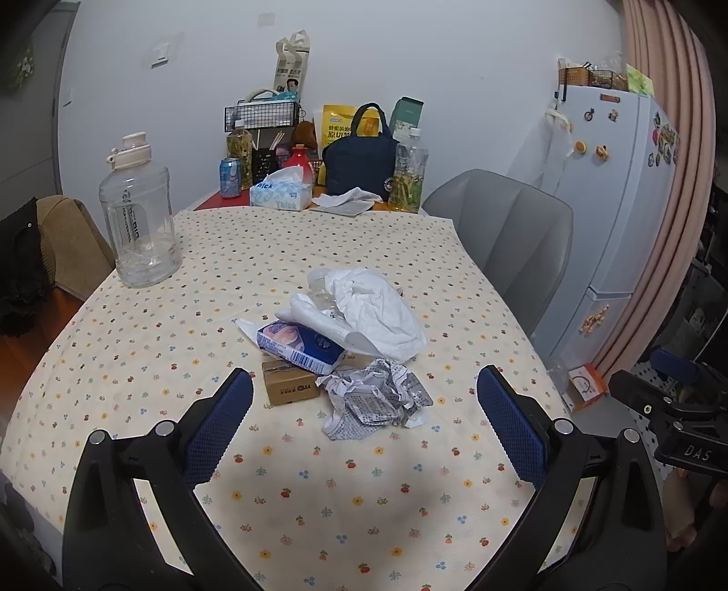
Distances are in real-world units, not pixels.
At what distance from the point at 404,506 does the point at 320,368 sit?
5.13 inches

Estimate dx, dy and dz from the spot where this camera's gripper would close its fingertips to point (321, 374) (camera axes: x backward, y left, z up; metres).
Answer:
(-0.091, 0.034, -0.034)

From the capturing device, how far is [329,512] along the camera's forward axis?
0.497 ft

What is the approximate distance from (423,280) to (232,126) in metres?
0.840

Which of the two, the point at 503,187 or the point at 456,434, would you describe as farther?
the point at 503,187

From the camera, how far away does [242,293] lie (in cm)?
35.2

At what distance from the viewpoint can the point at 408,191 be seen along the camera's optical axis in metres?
0.695

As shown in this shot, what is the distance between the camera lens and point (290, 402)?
9.02 inches

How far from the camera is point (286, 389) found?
0.217 metres

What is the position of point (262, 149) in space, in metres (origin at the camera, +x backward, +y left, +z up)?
(-0.807, 0.337, 0.473)

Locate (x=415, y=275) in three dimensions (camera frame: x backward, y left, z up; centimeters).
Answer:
(-44.3, -8.3, 2.6)

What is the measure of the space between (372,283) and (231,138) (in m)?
0.746

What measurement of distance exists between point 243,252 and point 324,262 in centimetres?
14.6

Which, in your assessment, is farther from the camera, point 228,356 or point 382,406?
point 228,356

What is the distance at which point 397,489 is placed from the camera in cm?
17.2

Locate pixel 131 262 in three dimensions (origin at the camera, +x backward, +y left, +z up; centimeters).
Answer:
(-30.9, 34.7, 4.3)

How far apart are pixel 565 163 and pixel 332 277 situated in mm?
1175

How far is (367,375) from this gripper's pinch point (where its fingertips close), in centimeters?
7.9

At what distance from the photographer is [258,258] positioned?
0.433 m

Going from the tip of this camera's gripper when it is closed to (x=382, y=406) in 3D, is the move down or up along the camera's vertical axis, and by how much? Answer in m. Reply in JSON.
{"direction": "down", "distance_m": 0.051}

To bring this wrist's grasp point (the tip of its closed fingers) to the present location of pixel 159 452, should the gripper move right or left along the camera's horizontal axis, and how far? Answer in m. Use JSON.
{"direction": "left", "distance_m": 0.054}

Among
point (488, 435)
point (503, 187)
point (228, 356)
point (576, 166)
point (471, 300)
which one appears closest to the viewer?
point (488, 435)

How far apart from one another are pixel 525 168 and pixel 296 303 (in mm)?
1310

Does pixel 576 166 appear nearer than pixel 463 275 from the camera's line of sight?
No

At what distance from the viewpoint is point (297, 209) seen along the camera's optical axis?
2.049ft

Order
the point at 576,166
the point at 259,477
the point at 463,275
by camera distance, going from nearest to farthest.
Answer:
the point at 259,477, the point at 463,275, the point at 576,166

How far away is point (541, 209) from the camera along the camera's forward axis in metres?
0.615
